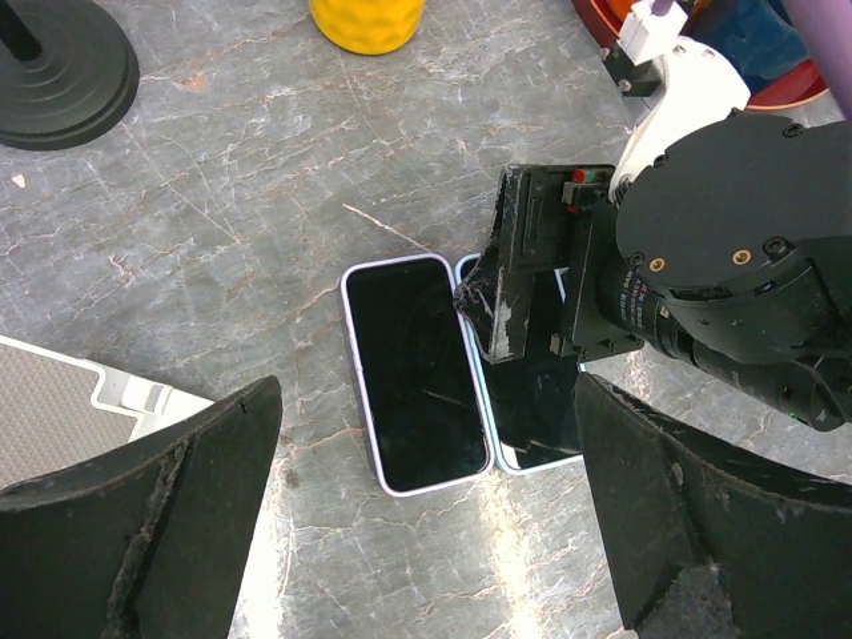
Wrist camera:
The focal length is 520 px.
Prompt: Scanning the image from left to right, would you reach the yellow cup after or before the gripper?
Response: before

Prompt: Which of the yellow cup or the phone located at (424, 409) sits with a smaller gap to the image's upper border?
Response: the yellow cup

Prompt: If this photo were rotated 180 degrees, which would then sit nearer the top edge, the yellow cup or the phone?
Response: the phone

